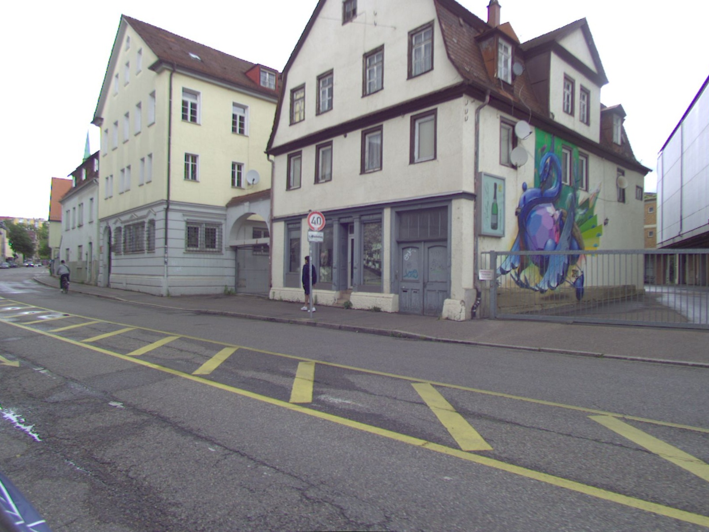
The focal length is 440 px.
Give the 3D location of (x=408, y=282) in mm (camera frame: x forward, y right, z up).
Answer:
(14584, 1783, -535)

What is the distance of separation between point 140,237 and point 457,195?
60.3ft

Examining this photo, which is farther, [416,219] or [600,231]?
[600,231]

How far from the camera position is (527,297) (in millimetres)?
15104

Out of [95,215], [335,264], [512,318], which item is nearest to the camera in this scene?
[512,318]

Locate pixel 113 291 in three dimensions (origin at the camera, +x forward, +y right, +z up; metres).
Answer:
(24.02, -13.15, -1.36)

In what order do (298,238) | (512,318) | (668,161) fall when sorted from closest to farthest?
1. (512,318)
2. (298,238)
3. (668,161)

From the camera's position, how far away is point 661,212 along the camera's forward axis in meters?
54.5

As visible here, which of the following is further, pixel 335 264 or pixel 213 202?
pixel 213 202

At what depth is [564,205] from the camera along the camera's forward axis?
17189mm

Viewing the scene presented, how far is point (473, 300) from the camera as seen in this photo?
12950mm

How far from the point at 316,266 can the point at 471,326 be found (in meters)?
5.82

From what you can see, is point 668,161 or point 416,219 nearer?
point 416,219

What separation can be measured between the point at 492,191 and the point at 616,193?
1081cm

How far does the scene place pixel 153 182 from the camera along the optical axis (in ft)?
72.0

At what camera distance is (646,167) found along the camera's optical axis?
22.7 meters

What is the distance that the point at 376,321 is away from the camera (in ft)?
40.1

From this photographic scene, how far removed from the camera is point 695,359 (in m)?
7.65

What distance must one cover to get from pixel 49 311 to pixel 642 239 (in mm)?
26322

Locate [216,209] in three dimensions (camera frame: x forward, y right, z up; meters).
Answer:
(22.99, -7.18, 2.83)

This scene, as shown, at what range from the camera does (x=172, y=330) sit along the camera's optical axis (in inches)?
392

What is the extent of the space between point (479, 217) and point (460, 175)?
1.38m

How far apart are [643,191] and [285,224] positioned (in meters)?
18.7
